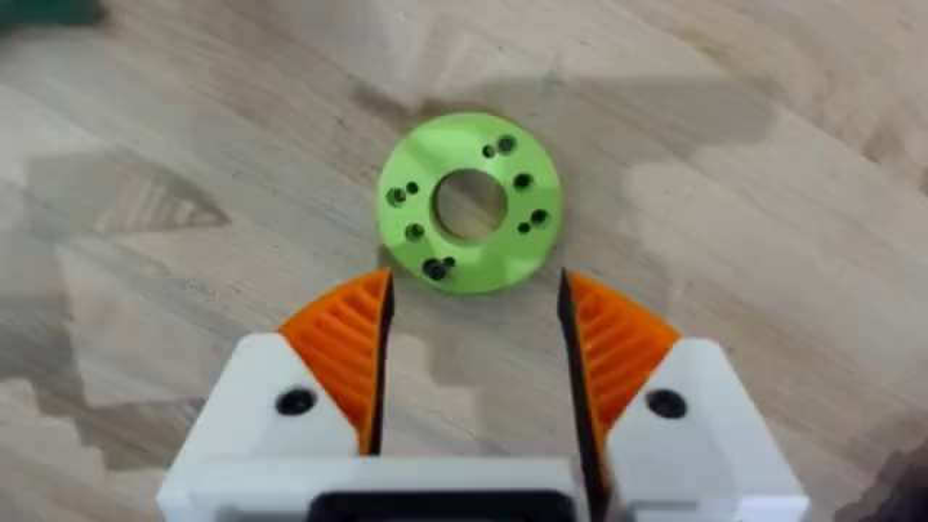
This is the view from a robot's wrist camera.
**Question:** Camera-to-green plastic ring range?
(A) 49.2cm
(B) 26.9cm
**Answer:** (B)

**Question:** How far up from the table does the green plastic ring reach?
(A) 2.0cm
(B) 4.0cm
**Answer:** (A)

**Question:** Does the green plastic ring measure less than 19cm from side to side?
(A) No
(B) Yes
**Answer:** (B)

